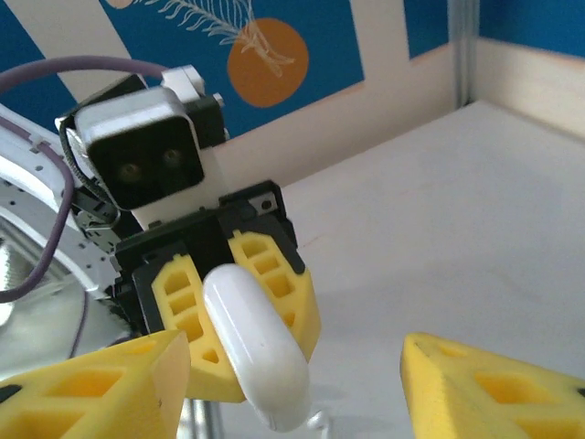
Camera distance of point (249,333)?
It's about 113 mm away.
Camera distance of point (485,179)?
It's about 616 mm away.
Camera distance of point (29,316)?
It's about 721 mm away.
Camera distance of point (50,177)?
It's about 297 mm away.
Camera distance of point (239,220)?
It's about 174 mm away.
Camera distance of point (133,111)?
It's about 137 mm away.
